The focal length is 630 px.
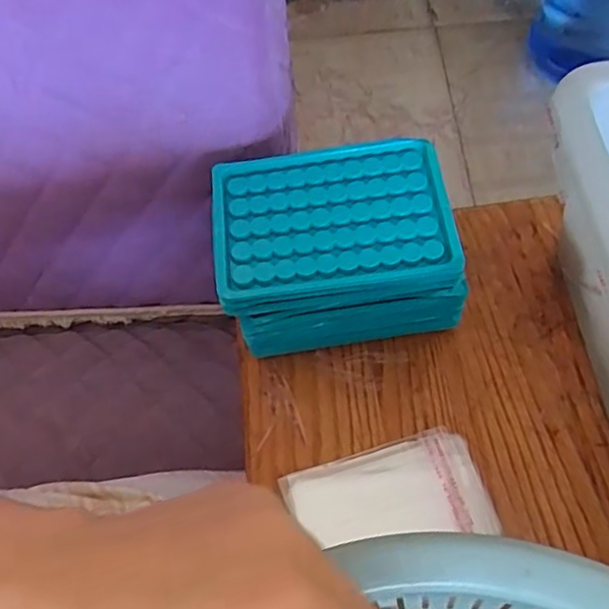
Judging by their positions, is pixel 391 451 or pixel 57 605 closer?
pixel 57 605

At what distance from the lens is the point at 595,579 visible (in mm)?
210

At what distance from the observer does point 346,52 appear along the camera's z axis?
122.5 centimetres

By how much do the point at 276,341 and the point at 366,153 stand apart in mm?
124

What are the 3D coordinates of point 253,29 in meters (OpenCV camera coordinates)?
(-0.027, -0.148, 0.340)

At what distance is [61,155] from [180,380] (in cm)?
19.6

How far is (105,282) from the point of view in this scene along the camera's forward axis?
49.8cm

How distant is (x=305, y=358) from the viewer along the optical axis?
0.395 m

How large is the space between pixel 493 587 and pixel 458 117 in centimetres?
106.4

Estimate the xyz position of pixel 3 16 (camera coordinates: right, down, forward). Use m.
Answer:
(-0.155, -0.148, 0.323)

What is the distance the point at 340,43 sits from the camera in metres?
1.234

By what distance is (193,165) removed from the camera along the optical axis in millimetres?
399

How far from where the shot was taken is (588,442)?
364 millimetres

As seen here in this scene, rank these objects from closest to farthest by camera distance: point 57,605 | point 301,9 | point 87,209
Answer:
point 57,605, point 87,209, point 301,9

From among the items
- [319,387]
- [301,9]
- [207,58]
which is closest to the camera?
[207,58]

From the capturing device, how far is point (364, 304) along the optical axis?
356 mm

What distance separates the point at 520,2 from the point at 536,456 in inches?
43.06

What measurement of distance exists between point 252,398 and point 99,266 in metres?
0.177

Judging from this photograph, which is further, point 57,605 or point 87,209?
point 87,209

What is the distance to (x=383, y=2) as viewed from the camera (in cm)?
125.6

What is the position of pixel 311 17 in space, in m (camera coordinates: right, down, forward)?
(0.015, -0.579, 1.268)

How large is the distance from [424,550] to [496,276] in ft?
0.771

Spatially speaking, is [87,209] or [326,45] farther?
[326,45]
